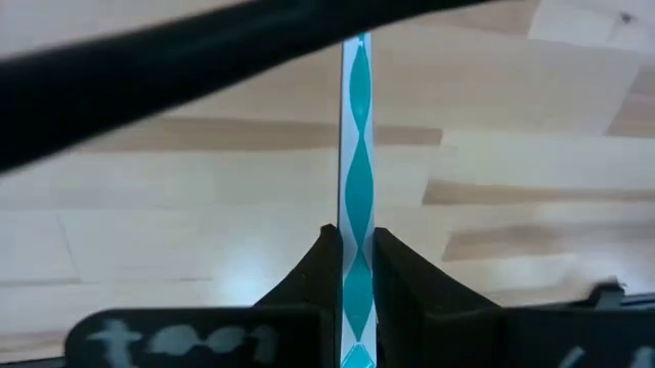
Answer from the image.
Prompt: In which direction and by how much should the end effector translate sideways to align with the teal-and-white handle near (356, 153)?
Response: Around 0.2 centimetres left.

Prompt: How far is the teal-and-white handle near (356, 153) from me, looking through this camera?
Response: 10.0 centimetres, roughly.

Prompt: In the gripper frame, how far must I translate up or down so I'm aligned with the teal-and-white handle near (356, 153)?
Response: 3.1 centimetres up relative to the gripper axis.

